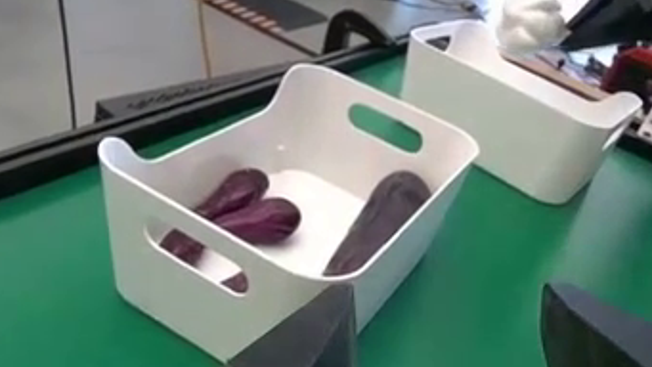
lens-to-pixel column 222, row 203 distance: 38 cm.
direct distance pixel column 83, row 169–pixel column 521, row 251: 31 cm.
depth reading for pixel column 117, row 184: 28 cm.
which farther pixel column 194, row 4 or pixel column 308, row 123: Pixel column 194, row 4.
